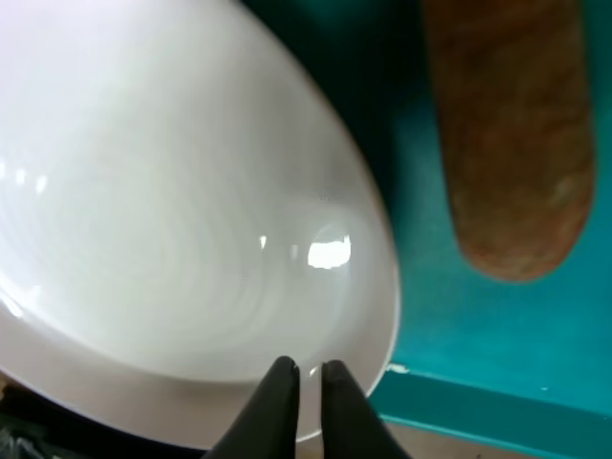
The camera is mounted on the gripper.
Estimate, in the real 3D scene, the distance from the surface at column 265, row 121 to the surface at column 279, row 388. Give it in inches.
2.5
What depth would a depth sensor at the camera report for the surface at column 421, row 172 (inches)?
4.3
Need depth of the surface at column 279, row 388 from the camera. Give it in inches.
3.0
Compute the norm of the vector from the surface at column 288, row 110 to the surface at column 12, row 73. Give it in inches.
3.2
What distance is the surface at column 288, row 110 from the camera at (inches)?
4.0
Depth ordering question: the surface at column 262, row 22 in front of the surface at column 12, row 73 relative to the camera?
yes
